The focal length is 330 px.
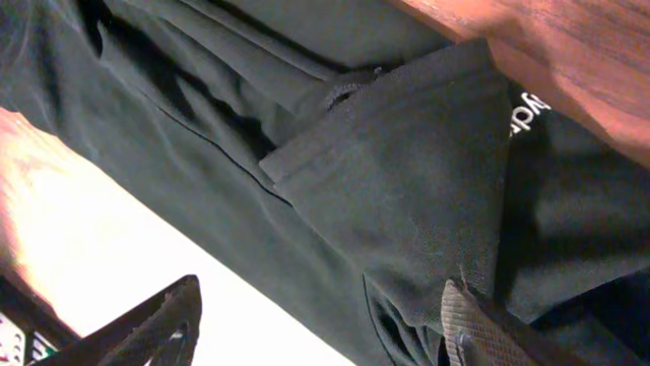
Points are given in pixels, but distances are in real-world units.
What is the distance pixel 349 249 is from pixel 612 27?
15.5 centimetres

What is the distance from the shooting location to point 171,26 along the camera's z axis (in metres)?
0.23

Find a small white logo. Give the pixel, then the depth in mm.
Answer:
[526, 110], 156 mm

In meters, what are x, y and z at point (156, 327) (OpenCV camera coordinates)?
(-0.035, 0.031, 0.070)

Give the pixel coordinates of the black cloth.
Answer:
(407, 193)

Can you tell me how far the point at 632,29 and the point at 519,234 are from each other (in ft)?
0.33

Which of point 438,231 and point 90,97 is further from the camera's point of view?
point 90,97

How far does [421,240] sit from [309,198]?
58 millimetres

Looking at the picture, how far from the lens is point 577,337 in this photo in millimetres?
168

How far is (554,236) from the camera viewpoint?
0.16 m

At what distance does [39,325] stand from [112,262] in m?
0.16

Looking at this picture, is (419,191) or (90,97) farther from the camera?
(90,97)

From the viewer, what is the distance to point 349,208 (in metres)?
0.16

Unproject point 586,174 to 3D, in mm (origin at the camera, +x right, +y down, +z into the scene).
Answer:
(123, -3, 152)

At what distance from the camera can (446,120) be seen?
0.14 metres

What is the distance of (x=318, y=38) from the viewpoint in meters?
0.19

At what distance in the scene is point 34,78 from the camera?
26.3 centimetres

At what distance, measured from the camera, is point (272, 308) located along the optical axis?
0.837ft

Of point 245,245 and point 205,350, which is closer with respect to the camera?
point 245,245
